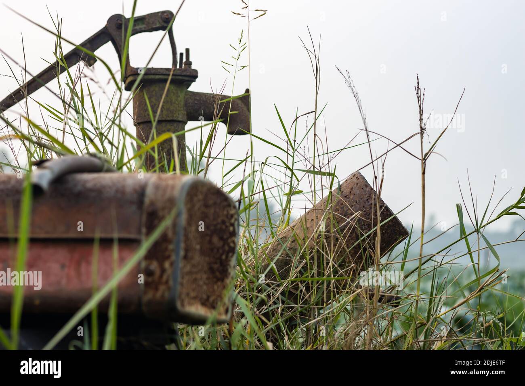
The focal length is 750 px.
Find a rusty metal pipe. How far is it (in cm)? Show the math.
Position in the image: (334, 236)
Edges: (259, 271), (388, 207)
Apparent size = sqrt((388 - 259)**2 + (271 - 207)**2) = 144 px
Actual size ~ 36.0 cm
Distance = focal length * actual size / apparent size = 750 * 36.0 / 144 = 187.5 cm
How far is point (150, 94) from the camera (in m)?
2.570
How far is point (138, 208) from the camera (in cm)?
122.9
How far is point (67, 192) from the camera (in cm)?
125.1
